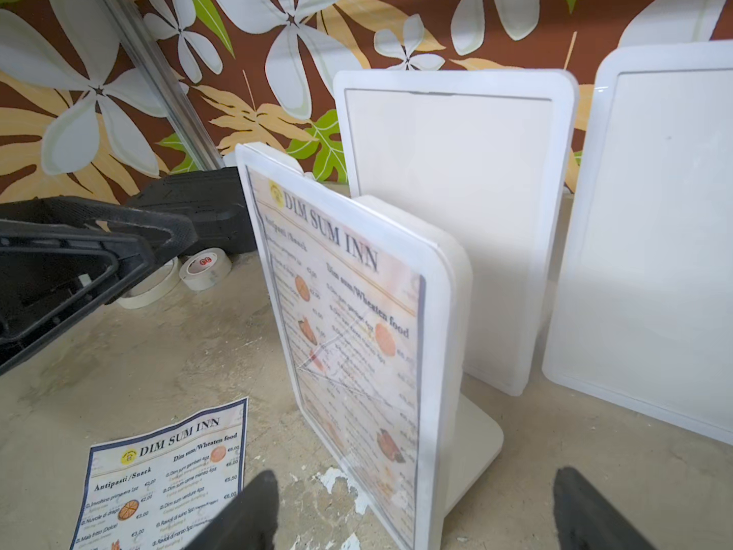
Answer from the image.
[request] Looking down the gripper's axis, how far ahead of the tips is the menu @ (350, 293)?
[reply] Approx. 7.3cm
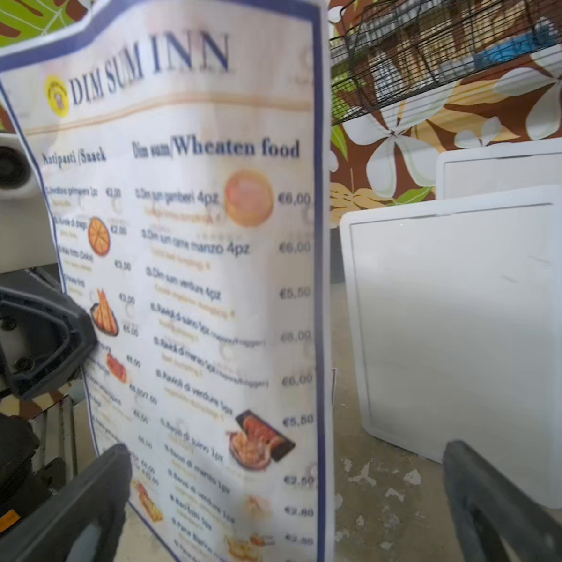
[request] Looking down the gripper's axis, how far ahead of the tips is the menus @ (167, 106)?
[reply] Approx. 2.0cm
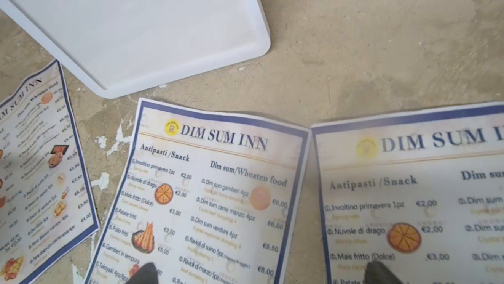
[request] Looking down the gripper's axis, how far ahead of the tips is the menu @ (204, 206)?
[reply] Approx. 7.6cm
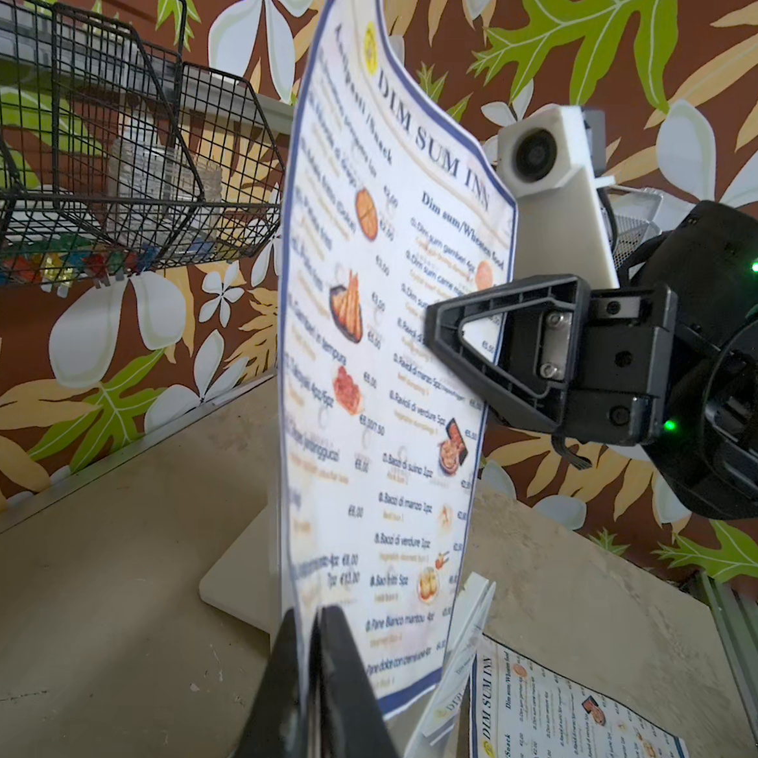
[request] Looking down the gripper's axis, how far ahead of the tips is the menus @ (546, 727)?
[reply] Approx. 15.7cm
